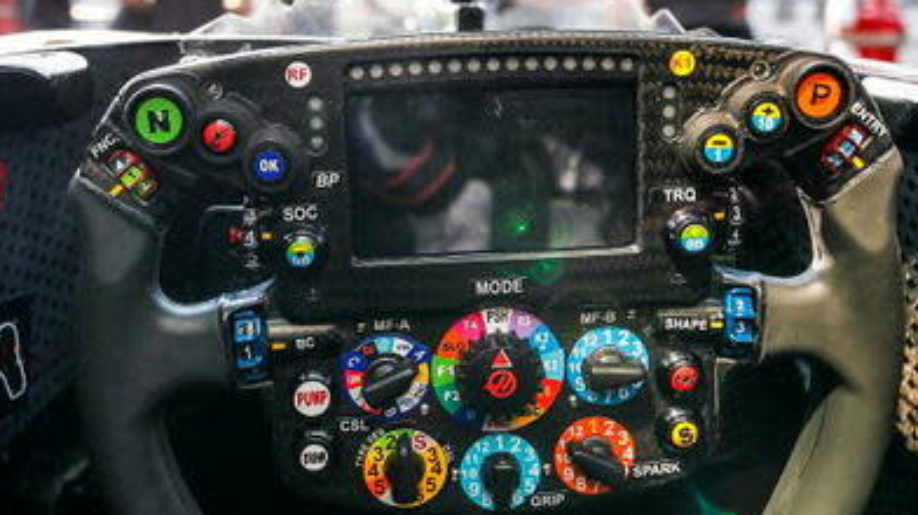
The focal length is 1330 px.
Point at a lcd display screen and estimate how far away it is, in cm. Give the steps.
Location: (492, 169)
Edges: (352, 174), (633, 165)
Size in pixels = √((633 − 352)² + (174 − 165)²) = 281 px
Real size ≈ 9.6 cm
Depth = focal length × real size ÷ size in pixels = 1330 × 9.6 ÷ 281 = 45.4 cm
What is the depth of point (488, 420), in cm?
45.1
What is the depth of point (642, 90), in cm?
44.5
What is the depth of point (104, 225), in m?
0.418
